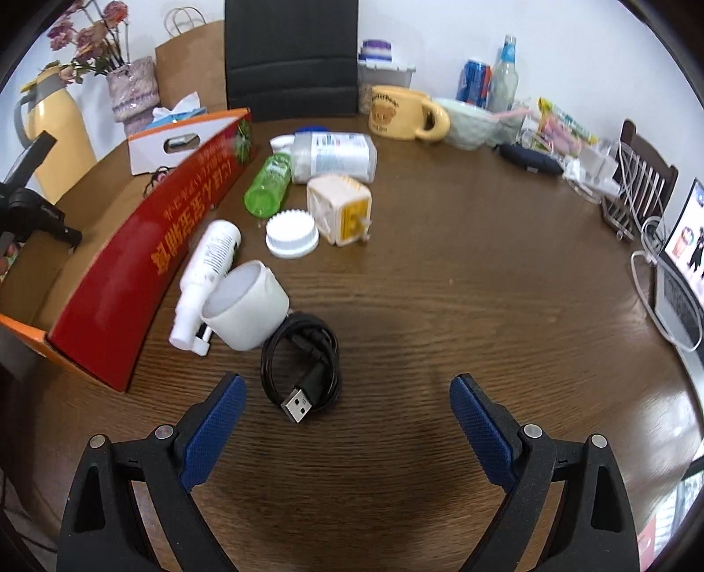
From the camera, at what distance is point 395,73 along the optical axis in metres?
0.367

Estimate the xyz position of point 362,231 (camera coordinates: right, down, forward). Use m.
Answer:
(0.011, -0.050, 0.198)

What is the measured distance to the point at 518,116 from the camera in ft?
1.000

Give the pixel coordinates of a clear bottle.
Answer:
[334, 156]

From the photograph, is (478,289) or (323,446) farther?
(478,289)

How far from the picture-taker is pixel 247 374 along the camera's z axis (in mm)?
138

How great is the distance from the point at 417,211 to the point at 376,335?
137 mm

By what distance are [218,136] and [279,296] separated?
0.186 meters

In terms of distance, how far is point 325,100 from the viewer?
0.411 m

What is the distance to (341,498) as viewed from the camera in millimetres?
101

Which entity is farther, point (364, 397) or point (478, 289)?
point (478, 289)

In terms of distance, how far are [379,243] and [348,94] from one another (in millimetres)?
395

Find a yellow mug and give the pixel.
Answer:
(403,112)

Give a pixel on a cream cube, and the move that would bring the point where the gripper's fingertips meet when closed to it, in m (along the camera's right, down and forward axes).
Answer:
[341,209], offset (-0.005, -0.096, 0.044)

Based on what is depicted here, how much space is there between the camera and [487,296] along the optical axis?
0.176m

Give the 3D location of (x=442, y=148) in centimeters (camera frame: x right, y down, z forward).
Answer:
(14.6, -23.1, 35.2)

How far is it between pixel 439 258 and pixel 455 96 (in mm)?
558

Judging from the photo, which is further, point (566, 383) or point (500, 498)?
point (566, 383)

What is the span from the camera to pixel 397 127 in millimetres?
346

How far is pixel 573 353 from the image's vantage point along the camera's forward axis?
146mm

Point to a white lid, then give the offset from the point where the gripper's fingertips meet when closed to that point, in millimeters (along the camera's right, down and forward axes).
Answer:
[292,232], offset (-41, -83, 58)

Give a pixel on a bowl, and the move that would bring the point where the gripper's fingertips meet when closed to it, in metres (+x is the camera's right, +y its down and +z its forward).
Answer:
(468, 123), offset (0.181, -0.300, 0.186)

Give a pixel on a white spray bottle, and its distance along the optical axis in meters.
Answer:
(206, 281), 0.149 meters
